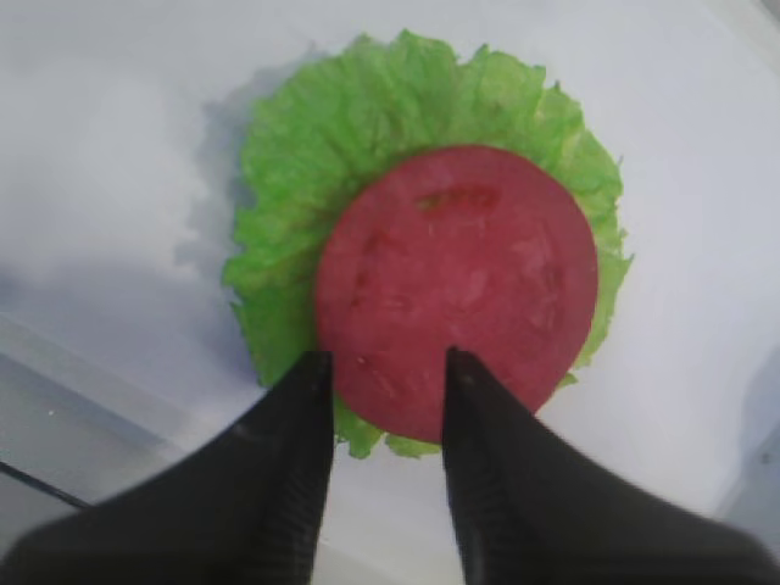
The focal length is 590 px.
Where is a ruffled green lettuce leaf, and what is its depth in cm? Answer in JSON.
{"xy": [358, 110], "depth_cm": 15.8}
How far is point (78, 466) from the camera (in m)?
0.172
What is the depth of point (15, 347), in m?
0.165
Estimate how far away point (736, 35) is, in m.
0.201
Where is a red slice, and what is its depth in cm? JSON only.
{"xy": [483, 252], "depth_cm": 14.1}
